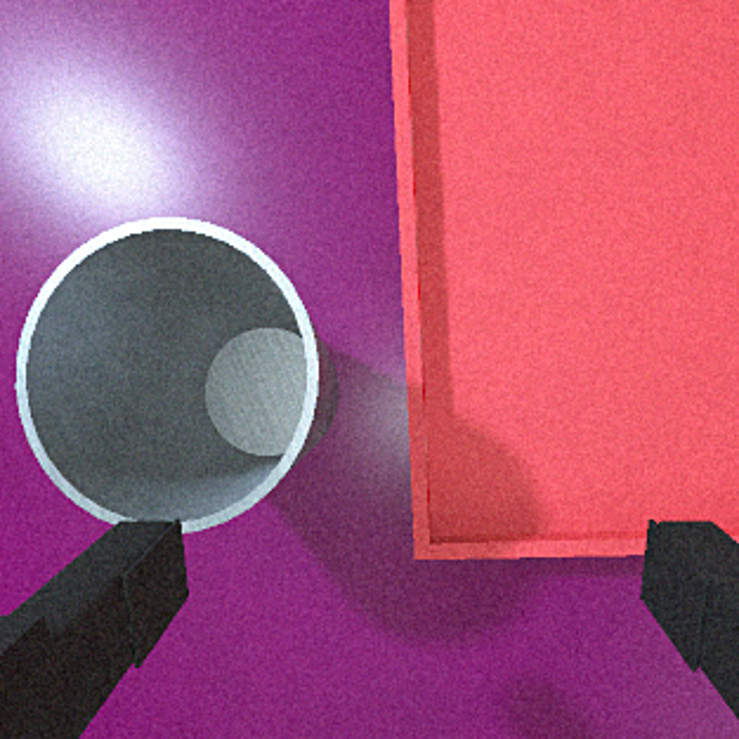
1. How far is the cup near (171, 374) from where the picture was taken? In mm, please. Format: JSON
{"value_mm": 219}
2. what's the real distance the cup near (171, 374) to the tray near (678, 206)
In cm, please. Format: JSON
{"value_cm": 20.6}
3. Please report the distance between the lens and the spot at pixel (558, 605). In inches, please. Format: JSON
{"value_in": 8.5}
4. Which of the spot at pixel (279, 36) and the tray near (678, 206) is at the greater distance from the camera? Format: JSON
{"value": "spot at pixel (279, 36)"}
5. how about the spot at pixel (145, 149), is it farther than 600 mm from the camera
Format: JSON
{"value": false}
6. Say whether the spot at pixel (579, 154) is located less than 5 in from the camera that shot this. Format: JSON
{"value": false}
